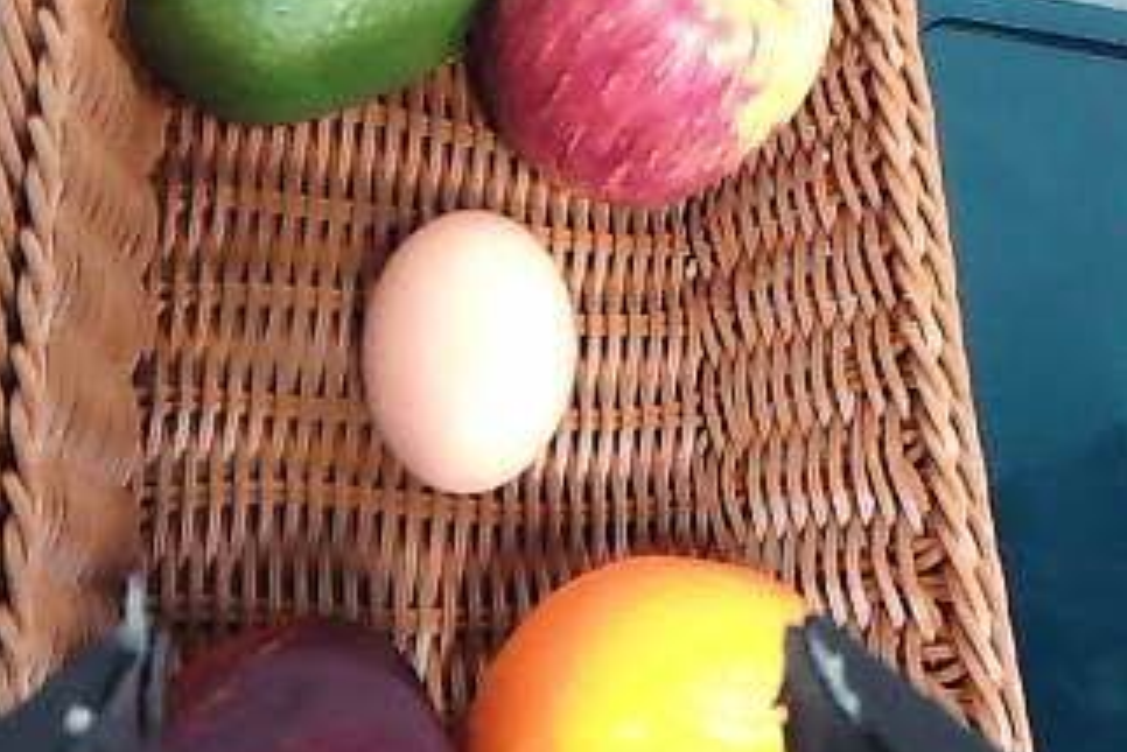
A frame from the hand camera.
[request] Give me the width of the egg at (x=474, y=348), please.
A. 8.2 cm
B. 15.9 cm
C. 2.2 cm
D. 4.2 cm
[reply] D
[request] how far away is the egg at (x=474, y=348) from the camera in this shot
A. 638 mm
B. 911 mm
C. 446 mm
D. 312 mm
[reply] D
